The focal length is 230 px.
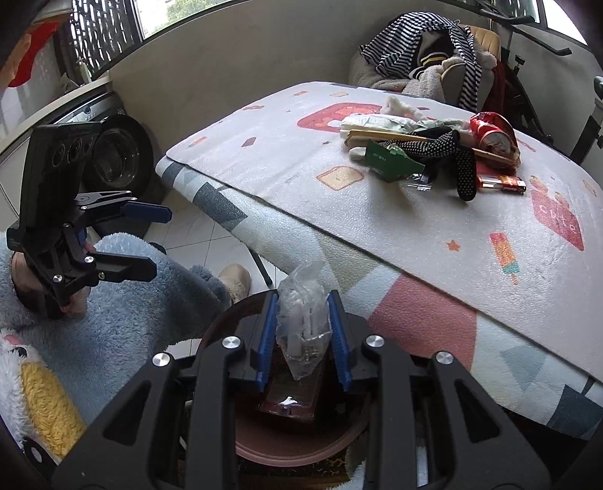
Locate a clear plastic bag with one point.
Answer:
(302, 320)

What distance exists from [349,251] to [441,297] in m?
0.079

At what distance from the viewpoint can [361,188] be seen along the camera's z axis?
8.84 inches

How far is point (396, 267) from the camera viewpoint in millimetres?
159

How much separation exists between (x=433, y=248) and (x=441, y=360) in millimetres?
117

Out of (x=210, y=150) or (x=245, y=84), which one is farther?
(x=245, y=84)

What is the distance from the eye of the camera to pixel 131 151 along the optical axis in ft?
3.094

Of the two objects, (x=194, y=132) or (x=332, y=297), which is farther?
(x=194, y=132)

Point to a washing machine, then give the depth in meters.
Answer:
(117, 155), 0.919 meters

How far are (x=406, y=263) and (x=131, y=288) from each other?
0.335 m

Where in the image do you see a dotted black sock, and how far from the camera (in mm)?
(462, 170), 181 mm

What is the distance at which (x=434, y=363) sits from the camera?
0.205ft

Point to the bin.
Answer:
(245, 450)

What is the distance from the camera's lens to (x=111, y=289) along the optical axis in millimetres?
226

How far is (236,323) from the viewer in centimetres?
33.8

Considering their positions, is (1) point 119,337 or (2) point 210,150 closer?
(1) point 119,337

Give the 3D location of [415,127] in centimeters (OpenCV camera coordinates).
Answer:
(15.4, -15.4, 25.8)

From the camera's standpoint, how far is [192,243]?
97.1 cm

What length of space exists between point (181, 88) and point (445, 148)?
4.211 feet

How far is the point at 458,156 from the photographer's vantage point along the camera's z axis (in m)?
0.185

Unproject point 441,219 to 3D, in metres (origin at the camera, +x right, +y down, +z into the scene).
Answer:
(0.123, -0.020, 0.178)
